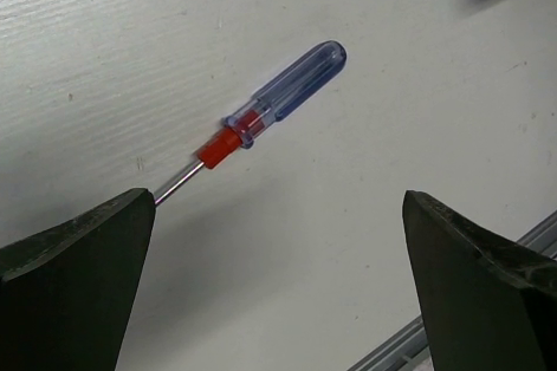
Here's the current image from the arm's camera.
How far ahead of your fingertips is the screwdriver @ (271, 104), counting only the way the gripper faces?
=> 9.5 centimetres along the approach axis.
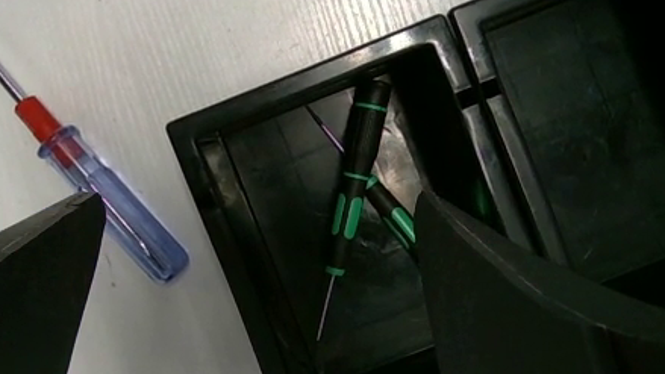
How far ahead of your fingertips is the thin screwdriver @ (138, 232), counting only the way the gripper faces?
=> 7.5 centimetres along the approach axis.
